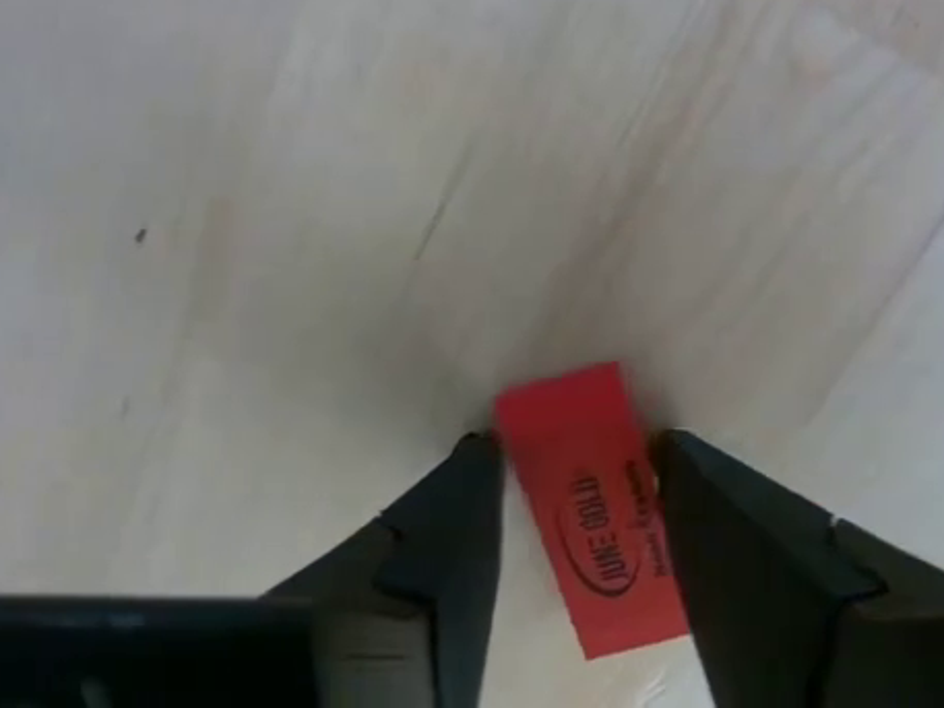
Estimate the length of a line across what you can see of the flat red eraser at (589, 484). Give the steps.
True size ≈ 4.6 cm
Edge pixels: (549, 377), (649, 644)
Apparent size = √((649 - 549)² + (644 - 377)²) = 285 px
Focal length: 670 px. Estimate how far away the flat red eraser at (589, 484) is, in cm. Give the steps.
Depth = focal length · true size / apparent size = 670 · 4.6 / 285 = 10.8 cm
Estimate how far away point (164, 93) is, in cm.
8.9
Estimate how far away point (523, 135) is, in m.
0.092
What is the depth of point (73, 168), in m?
0.091
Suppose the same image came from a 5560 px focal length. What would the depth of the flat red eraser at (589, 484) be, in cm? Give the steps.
Depth = focal length · true size / apparent size = 5560 · 4.6 / 285 = 89.7 cm
